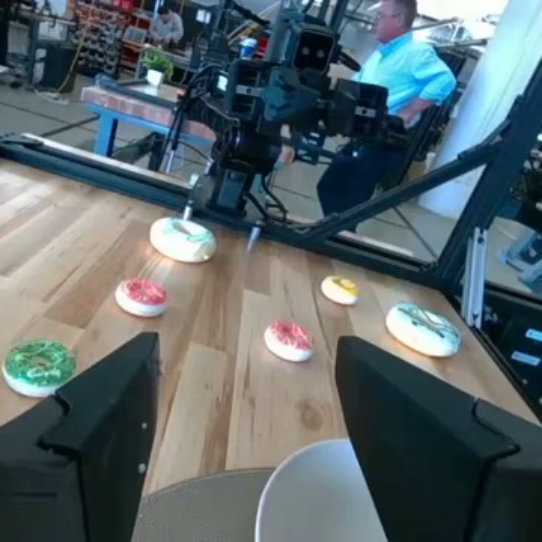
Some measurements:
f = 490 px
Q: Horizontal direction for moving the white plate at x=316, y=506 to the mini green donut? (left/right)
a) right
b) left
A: b
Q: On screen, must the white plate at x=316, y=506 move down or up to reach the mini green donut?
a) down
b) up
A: b
